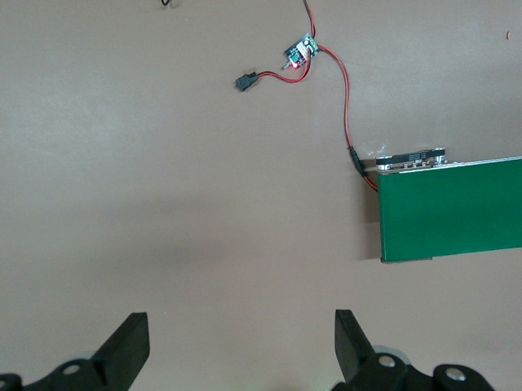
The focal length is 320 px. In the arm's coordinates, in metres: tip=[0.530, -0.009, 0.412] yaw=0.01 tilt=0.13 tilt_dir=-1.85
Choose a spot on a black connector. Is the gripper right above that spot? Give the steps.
Black connector: at (245, 81)
Where the gripper would land: (266, 184)
Error right in the image ≈ -0.031 m
Error up in the image ≈ 0.176 m
Image right, in the arm's axes = (cos(yaw), sin(yaw)) = (cos(0.01), sin(0.01)) = (1.000, 0.010)
Image up, in the arm's axes = (-sin(yaw), cos(yaw)) = (-0.010, 1.000)
Move = error right * image right + error up * image up = -0.031 * (1.000, 0.010) + 0.176 * (-0.010, 1.000) = (-0.033, 0.176) m
Goal = tip + move = (0.530, -0.009) + (-0.033, 0.176) = (0.497, 0.167) m
Length of the move = sqrt((-0.033)^2 + 0.176^2) = 0.179 m
Lined up (within 0.02 m)? 0.179 >= 0.02, so no
